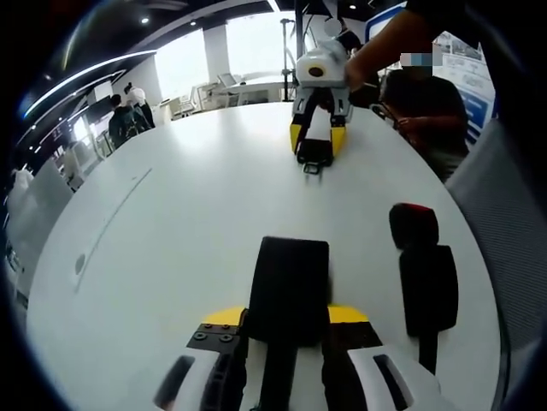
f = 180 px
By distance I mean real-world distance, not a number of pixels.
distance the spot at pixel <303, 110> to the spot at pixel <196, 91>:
410.4 centimetres.
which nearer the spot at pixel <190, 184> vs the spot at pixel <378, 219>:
The spot at pixel <378, 219>.
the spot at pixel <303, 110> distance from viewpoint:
25.3 centimetres.
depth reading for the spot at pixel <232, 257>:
14.6 centimetres.
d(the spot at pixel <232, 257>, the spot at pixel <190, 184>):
13.5 centimetres.
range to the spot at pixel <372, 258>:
13.8 centimetres.
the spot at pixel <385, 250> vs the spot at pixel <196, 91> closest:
The spot at pixel <385, 250>.
